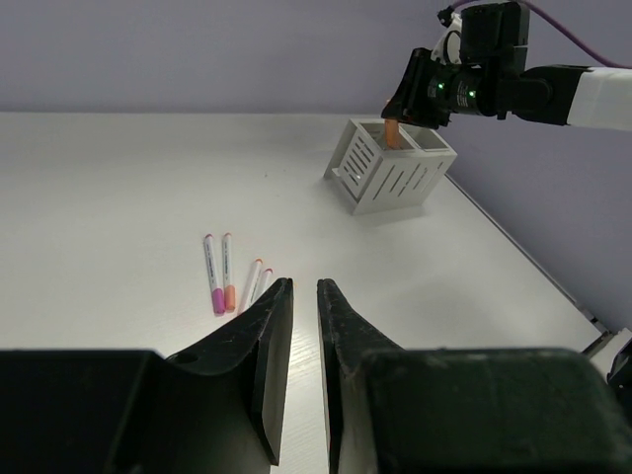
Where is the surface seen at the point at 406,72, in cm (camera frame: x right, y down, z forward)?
(12.5, -24.3, 55.0)

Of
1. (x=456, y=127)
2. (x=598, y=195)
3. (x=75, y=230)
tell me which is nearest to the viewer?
(x=75, y=230)

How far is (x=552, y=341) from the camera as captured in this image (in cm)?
63.8

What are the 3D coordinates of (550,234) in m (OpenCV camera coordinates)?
(0.483, -0.017, 0.799)

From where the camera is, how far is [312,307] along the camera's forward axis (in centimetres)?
51.6

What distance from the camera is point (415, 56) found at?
1.742 ft

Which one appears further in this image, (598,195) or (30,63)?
(598,195)

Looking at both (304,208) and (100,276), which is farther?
(304,208)

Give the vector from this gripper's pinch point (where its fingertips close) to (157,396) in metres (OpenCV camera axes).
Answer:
(-0.011, 0.000, -0.110)

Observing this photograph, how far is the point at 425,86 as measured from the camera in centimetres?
52.0

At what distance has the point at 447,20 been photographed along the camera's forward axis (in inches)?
20.38

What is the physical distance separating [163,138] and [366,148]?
1.112 ft

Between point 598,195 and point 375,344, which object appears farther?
point 598,195

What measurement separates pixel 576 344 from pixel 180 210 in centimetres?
68.2

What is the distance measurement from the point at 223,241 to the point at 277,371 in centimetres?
44.6

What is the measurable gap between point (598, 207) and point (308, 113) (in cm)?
62.5

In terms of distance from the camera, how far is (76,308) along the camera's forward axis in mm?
407

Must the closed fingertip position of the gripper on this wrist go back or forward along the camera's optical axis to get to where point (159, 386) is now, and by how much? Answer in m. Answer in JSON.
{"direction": "back", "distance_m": 0.110}

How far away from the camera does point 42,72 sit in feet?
1.840

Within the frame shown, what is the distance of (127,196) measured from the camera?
534 mm

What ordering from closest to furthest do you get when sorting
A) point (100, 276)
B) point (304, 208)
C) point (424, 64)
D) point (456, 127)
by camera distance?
point (100, 276) < point (424, 64) < point (304, 208) < point (456, 127)

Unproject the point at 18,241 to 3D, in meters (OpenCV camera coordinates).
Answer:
(-0.342, -0.001, 0.434)

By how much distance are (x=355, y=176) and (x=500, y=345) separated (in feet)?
1.155

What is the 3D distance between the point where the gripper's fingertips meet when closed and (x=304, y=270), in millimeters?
408

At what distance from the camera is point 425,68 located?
515mm

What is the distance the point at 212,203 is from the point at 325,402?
32.6 centimetres

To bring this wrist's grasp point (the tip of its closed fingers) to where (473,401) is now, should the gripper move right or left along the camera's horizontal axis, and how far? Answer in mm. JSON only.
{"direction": "right", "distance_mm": 18}
